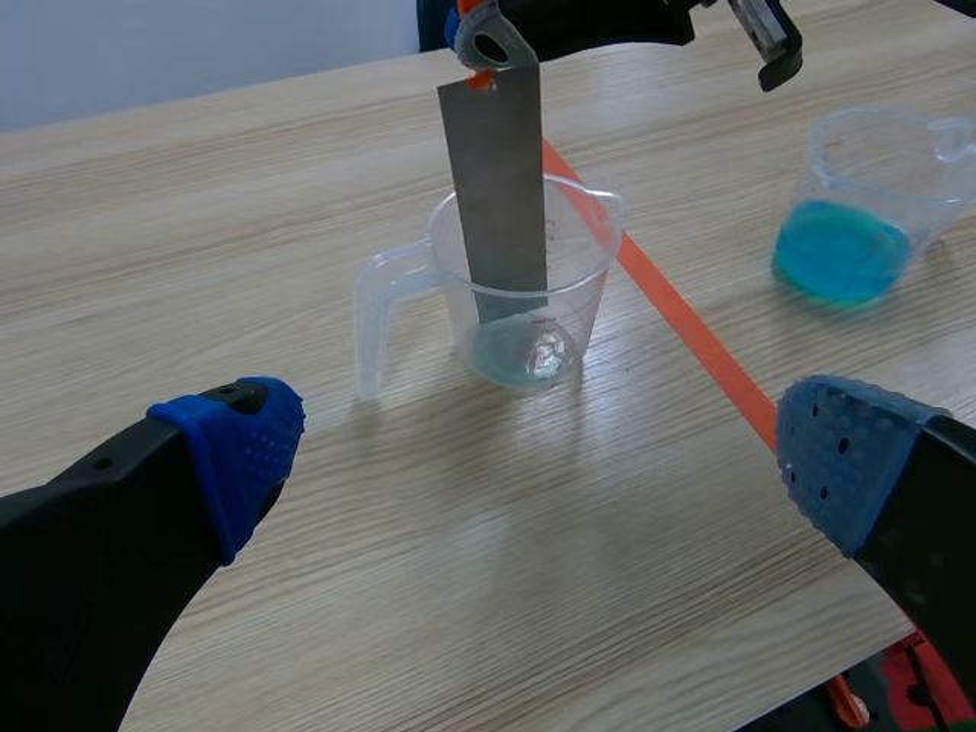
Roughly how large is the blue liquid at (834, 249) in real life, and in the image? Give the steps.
Real size ≈ 7.4 cm
Edge pixels: (783, 224), (895, 280)
Size in the image = √((895 - 783)² + (280 - 224)²) = 125 px
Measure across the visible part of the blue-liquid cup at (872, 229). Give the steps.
Real size ≈ 11.5 cm
Edge pixels: (850, 302), (909, 113)
Size in the image = √((909 - 850)² + (302 - 113)²) = 198 px
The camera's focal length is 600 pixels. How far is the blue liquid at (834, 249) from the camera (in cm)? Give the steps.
Depth = focal length · real size / size in the image = 600 · 7.4 / 125 = 35.5 cm
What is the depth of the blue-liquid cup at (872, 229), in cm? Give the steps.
Depth = focal length · real size / size in the image = 600 · 11.5 / 198 = 34.8 cm
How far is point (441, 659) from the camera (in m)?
0.26
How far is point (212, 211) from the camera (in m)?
0.45
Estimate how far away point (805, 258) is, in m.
0.37
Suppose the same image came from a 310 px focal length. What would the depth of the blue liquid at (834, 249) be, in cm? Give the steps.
Depth = focal length · real size / size in the image = 310 · 7.4 / 125 = 18.4 cm
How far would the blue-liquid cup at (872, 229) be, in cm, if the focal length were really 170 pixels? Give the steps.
Depth = focal length · real size / size in the image = 170 · 11.5 / 198 = 9.9 cm
